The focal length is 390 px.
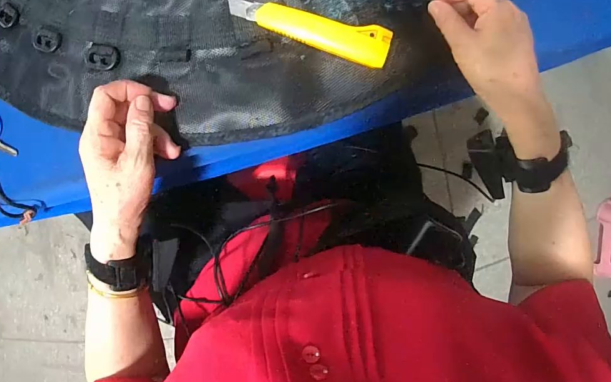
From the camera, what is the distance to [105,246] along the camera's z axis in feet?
1.028

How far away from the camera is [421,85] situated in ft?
1.358

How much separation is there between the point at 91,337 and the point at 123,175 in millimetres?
191

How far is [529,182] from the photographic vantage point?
309 mm

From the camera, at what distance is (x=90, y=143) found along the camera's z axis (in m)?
0.281

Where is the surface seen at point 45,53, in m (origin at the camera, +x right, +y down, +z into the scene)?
(-0.284, -0.139, 0.329)

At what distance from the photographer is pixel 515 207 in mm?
352

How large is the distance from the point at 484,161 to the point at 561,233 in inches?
4.20

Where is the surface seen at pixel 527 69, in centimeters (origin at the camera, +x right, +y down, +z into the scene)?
(18.1, -9.0, 26.0)

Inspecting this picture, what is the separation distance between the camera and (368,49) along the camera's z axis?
34.0 cm

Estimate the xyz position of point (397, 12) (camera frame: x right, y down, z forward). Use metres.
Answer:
(0.096, -0.176, 0.349)

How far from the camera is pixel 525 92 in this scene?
26.5 cm

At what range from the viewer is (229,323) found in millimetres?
254

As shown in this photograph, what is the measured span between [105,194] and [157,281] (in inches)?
4.82

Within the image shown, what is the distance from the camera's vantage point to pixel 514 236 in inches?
14.33

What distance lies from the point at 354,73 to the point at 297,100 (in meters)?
0.061
